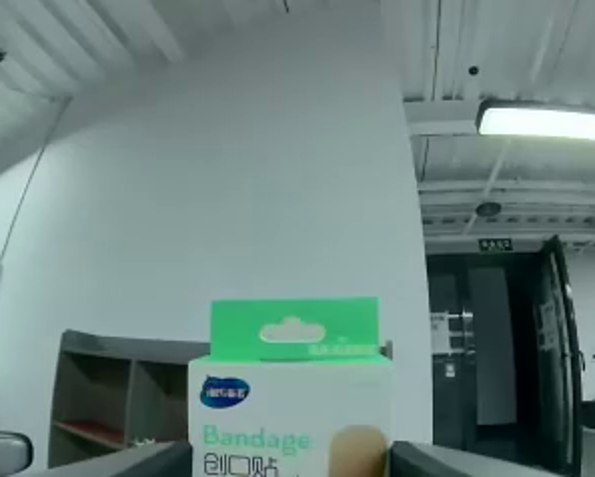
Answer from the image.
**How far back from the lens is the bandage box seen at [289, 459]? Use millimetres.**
76

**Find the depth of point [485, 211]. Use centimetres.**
213.0

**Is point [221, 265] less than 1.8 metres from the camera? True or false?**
True.

